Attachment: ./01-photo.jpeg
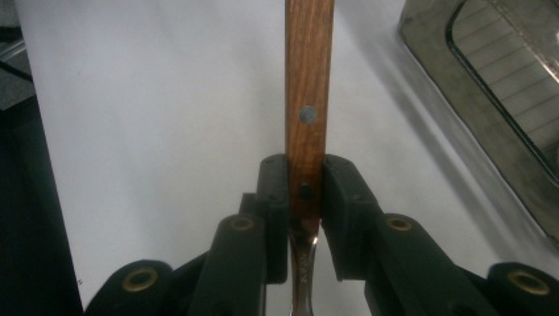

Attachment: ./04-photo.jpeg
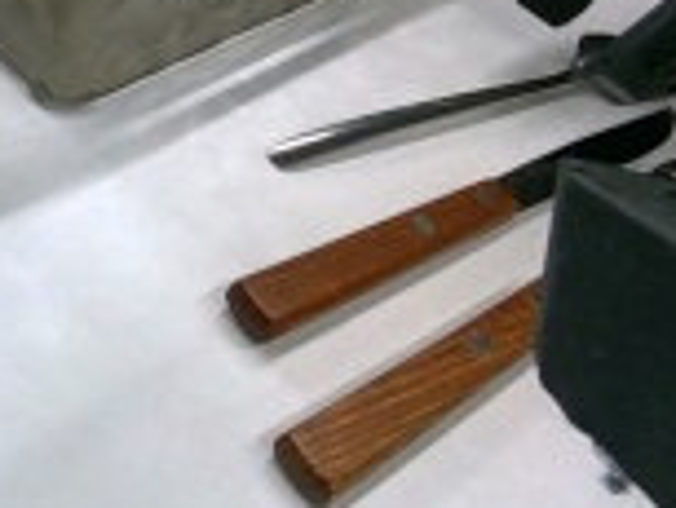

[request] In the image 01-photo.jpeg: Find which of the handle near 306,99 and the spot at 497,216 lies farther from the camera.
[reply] The spot at 497,216
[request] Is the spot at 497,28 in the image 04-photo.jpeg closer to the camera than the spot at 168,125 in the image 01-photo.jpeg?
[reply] No
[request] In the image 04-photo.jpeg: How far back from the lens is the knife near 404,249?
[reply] 25.9 cm
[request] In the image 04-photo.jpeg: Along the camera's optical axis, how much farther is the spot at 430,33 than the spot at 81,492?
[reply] 16.1 cm
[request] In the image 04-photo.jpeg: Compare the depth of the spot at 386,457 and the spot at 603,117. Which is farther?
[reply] The spot at 603,117
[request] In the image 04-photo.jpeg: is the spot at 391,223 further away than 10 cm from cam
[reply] Yes
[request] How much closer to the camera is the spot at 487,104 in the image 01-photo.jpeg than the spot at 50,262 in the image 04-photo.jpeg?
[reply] 9.8 cm
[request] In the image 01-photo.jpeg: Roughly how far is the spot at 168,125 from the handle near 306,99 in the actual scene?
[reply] 12.5 cm
